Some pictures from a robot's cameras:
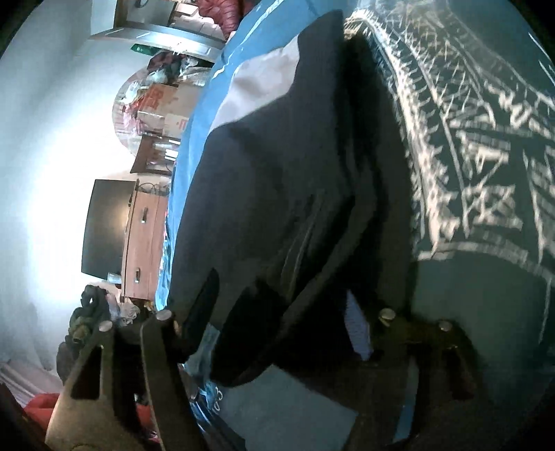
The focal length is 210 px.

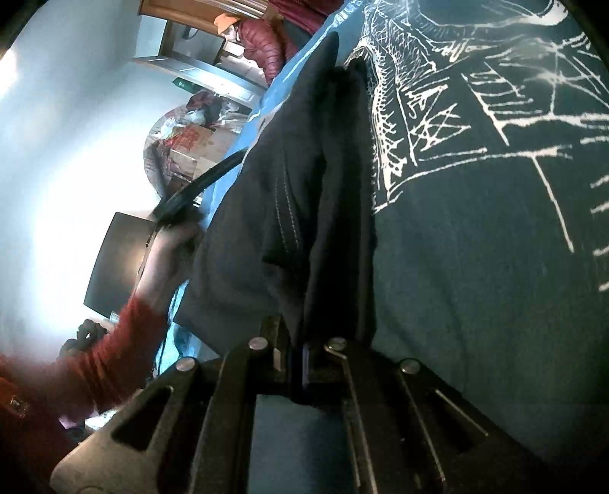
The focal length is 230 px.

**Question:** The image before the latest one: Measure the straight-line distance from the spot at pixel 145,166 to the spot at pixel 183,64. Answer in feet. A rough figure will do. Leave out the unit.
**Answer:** 3

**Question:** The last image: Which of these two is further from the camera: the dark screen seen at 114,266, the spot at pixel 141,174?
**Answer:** spot at pixel 141,174

